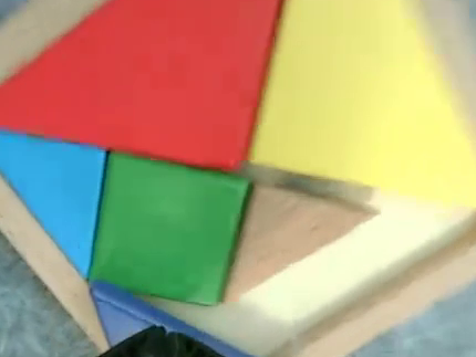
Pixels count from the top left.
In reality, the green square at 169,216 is 3.5 centimeters wide.
